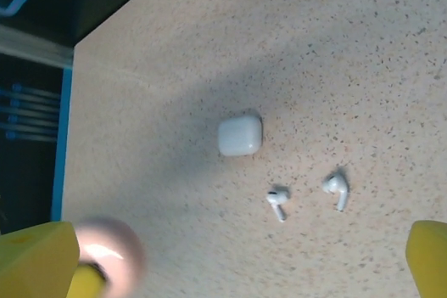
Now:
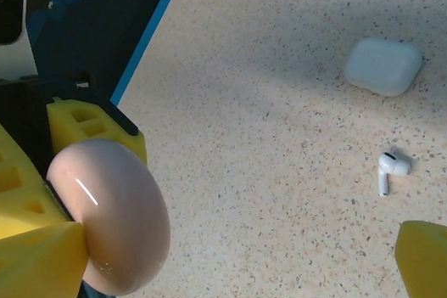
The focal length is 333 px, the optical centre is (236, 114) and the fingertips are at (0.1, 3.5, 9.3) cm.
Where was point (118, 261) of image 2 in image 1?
out of view
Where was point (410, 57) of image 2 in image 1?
[252, 123]
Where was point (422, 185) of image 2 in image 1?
[300, 200]
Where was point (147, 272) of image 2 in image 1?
out of view
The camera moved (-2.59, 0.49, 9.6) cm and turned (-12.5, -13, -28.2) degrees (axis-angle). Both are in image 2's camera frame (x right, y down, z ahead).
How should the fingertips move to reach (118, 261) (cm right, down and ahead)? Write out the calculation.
In image 1: out of view, so can't triangulate
Estimated depth ≈ 9.0 cm
Right of the camera = (x − centre x) × depth ÷ focal length = (118 − 236) × 9.0 ÷ 333 = -3.2 cm
Down from the camera = (y − centre y) × depth ÷ focal length = (261 − 114) × 9.0 ÷ 333 = 4.0 cm
Offset = (right, down, depth) − fingertips = (-3.2, 4.0, 9.0) − (0.1, 3.5, 9.3) = (-3.3, 0.5, -0.3) cm
Between the fingers? maybe
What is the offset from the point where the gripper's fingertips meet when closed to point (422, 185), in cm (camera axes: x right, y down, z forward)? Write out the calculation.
In image 1: (300, 200)
Lens distortion: small
With the camera's turn undone = (300, 200) rotated by (12.5, 13, 28.2) degrees = (343, 169)
Parallax in x = 343 − 422 = -79 px
Pixels from centre = 343 − 236 = 107 px
Depth = (focal length × move right − pixels from centre × move ahead) ÷ parallax = (333 × (-2.59) − 107 × 9.6) ÷ (-79) = (-862.47 − 1027.2) ÷ (-79) = -1889.67 ÷ (-79) = 23.9 cm
Right of the camera ≈ 13.5 cm
Down from the camera ≈ 5.1 cm
Offset = (right, down, depth) − fingertips = (13.5, 5.1, 23.9) − (0.1, 3.5, 9.3) = (13.4, 1.6, 14.6) cm
Between the fingers? no
